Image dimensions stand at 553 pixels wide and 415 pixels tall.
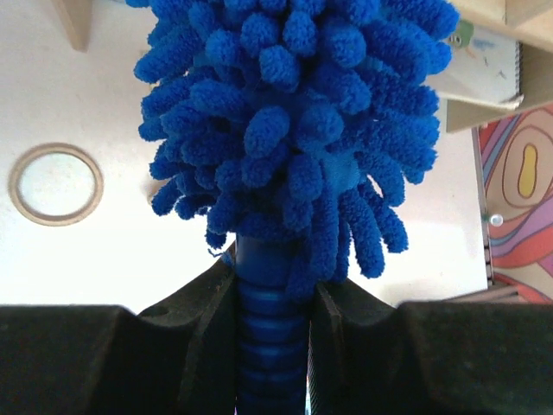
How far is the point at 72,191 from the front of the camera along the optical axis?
1.290ft

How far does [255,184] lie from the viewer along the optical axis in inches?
3.46

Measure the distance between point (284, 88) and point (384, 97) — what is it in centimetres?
2.6

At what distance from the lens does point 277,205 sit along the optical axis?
0.094m

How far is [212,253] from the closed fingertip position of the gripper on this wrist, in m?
0.294

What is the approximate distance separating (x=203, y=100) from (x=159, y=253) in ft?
1.217

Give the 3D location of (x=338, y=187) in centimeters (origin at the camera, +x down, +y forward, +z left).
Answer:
(-0.6, 9.6, -1.7)

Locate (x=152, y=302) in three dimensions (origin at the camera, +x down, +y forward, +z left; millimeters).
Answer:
(118, 419, 154)

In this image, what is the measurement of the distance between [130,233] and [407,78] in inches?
15.62

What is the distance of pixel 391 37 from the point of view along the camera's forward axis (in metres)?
0.082

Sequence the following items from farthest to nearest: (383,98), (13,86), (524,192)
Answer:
(524,192) > (13,86) > (383,98)

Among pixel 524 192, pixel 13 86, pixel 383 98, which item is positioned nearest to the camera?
pixel 383 98

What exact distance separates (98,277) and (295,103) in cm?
39.5

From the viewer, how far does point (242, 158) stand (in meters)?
0.093

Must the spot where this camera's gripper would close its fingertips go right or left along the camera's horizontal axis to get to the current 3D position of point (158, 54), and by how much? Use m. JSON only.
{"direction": "left", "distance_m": 0.032}

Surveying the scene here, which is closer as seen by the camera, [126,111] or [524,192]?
[126,111]

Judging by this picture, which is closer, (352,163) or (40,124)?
(352,163)

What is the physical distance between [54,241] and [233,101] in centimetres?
39.1

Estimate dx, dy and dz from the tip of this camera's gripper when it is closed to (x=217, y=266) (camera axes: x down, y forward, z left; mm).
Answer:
(2, -37, 18)

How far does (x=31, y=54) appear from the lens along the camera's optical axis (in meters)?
0.385

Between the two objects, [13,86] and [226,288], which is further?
[13,86]

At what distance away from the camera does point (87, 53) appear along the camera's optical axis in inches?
15.93

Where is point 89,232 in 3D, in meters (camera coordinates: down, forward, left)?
(0.029, 0.398, 0.221)

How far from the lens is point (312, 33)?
8.2cm

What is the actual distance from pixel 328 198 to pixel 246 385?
6.5 centimetres

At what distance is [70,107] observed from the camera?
396mm

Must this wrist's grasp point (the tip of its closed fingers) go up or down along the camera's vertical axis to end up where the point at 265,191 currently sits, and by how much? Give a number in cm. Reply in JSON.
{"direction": "up", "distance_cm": 2.2}
